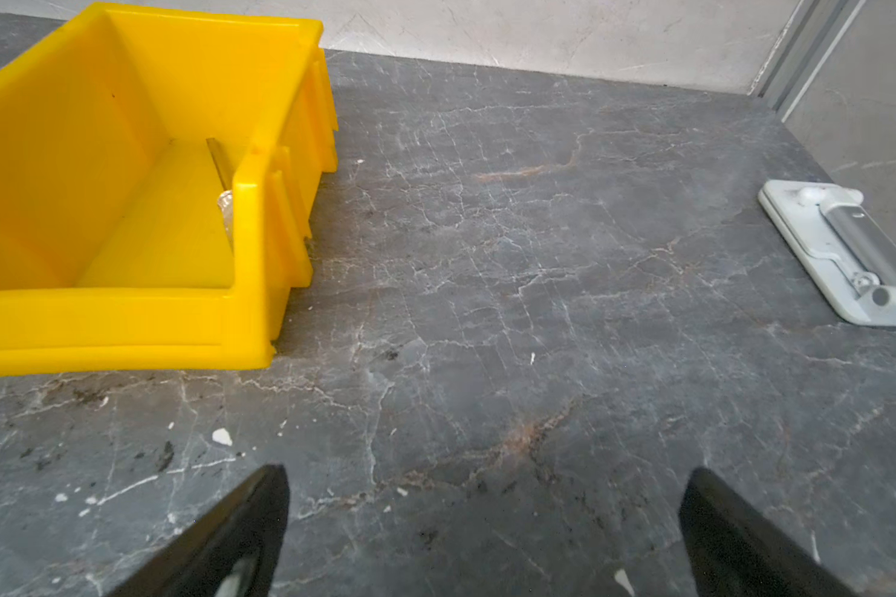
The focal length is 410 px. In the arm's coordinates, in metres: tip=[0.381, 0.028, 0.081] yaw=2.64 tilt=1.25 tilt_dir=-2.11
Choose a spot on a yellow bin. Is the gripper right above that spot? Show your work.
Yellow bin: at (90, 271)
Spot straight below the gripper: (479, 554)
Error right in the image ~ -0.198 m
Error up in the image ~ 0.103 m
Image right, in the arm's axes = (cos(yaw), sin(yaw)) = (cos(2.64), sin(2.64)) = (-0.877, 0.481)
Image up, in the arm's axes = (-sin(yaw), cos(yaw)) = (-0.481, -0.877)
Move = error right * image right + error up * image up = -0.198 * (-0.877, 0.481) + 0.103 * (-0.481, -0.877) = (0.124, -0.186) m
New position = tip + move = (0.381, 0.028) + (0.124, -0.186) = (0.505, -0.158) m
Length of the move = sqrt(0.124**2 + (-0.186)**2) = 0.224 m
Lined up (within 0.02 m)? 0.224 >= 0.02, so no
